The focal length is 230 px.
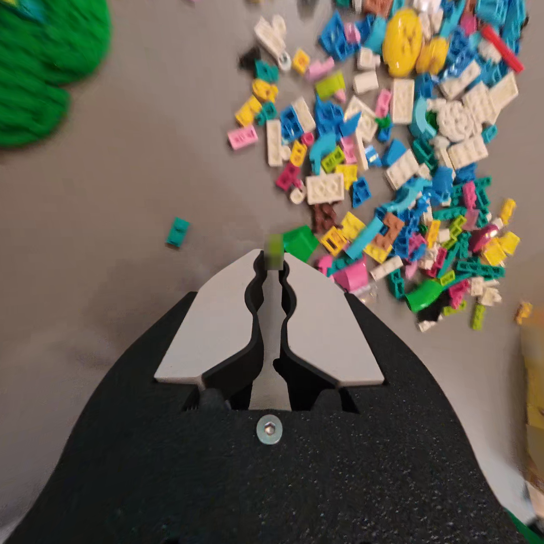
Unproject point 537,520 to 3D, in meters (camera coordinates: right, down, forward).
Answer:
(1.517, 1.420, 1.306)

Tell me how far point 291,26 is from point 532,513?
26.23 inches

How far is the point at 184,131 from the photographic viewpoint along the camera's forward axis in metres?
0.13

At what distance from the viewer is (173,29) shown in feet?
0.39

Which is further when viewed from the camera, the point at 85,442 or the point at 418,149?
the point at 418,149

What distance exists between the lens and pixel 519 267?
22.3 cm

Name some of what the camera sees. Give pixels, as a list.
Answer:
- small lime-green brick (274, 250)

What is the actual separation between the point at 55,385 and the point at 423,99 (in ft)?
0.97

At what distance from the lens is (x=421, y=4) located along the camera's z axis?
0.14 meters

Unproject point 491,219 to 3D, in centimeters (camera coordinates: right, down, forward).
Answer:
(19.2, -4.6, 20.0)

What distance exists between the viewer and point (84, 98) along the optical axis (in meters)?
0.12

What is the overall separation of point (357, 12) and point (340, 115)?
0.06 metres

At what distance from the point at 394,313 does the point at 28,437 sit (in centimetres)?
26.9

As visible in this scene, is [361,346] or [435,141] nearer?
[361,346]

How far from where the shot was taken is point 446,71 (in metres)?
0.15

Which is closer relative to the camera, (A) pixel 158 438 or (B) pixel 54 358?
(A) pixel 158 438

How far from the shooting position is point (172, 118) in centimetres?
12.6

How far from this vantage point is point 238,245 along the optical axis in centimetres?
15.0
